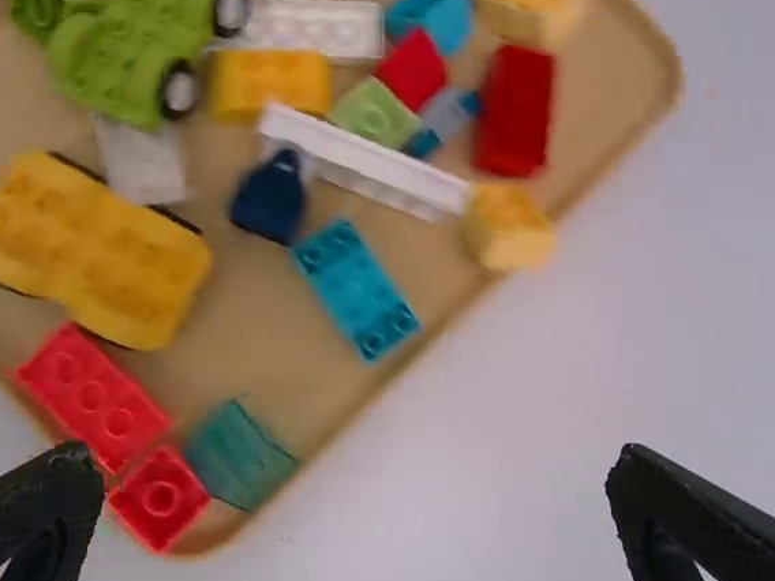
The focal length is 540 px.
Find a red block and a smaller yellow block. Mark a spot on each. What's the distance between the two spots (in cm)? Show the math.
Red block: at (92, 397), depth: about 22.9 cm
Smaller yellow block: at (266, 82), depth: about 25.5 cm
Difference across the image: about 16.2 cm
Depth difference = 25.5 - 22.9 = 2.6 cm
Straight-line distance = sqrt(difference across the image^2 + depth difference^2) = sqrt(16.2^2 + 2.6^2) = 16.4 cm
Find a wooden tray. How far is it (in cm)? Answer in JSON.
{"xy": [298, 371], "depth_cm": 25.5}
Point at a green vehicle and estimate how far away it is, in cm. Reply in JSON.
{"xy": [149, 51], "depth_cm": 23.0}
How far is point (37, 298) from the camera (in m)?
0.232
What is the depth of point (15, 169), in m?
0.228
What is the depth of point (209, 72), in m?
0.266
